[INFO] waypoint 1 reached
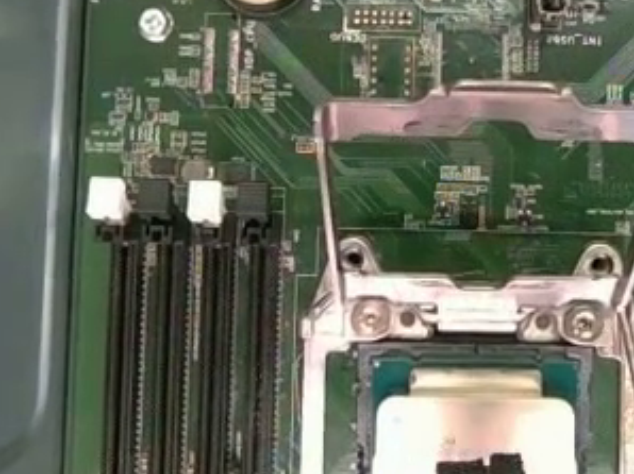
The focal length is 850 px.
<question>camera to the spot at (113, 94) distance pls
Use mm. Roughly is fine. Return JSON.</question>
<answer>{"result_mm": 197}</answer>
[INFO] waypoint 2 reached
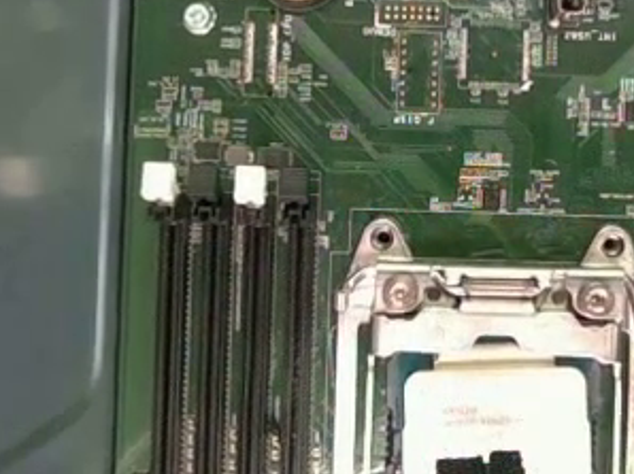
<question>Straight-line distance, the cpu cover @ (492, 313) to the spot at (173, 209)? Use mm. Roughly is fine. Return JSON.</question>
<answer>{"result_mm": 78}</answer>
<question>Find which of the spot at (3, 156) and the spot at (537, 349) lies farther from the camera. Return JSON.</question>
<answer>{"result": "spot at (537, 349)"}</answer>
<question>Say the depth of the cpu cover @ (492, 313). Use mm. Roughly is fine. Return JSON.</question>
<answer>{"result_mm": 197}</answer>
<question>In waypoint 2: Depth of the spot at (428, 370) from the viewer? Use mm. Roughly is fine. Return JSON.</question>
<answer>{"result_mm": 200}</answer>
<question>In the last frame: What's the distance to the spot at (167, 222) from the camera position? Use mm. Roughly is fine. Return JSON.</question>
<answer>{"result_mm": 206}</answer>
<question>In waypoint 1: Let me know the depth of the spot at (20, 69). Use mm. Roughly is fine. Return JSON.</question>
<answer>{"result_mm": 176}</answer>
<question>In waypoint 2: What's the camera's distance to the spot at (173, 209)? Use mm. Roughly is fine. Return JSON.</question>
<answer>{"result_mm": 202}</answer>
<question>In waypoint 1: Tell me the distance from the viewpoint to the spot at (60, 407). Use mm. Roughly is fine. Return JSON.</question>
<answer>{"result_mm": 198}</answer>
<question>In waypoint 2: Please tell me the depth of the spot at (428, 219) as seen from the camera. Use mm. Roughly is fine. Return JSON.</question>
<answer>{"result_mm": 204}</answer>
